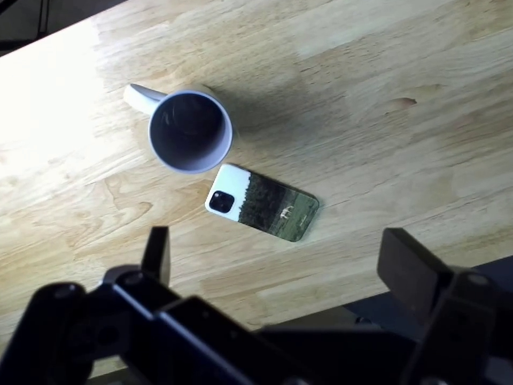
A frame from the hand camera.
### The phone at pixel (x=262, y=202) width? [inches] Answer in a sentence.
The phone at pixel (x=262, y=202) has a width of 3.0 inches.

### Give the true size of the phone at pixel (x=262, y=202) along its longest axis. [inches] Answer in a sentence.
A ruler laid along the phone at pixel (x=262, y=202) would read about 5.9 inches.

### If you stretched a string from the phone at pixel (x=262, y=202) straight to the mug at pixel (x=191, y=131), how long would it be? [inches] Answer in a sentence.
The Euclidean distance from the phone at pixel (x=262, y=202) to the mug at pixel (x=191, y=131) measures 5.5 inches.

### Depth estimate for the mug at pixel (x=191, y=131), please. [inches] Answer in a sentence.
The estimated depth of the mug at pixel (x=191, y=131) from the camera is 20.2 inches.

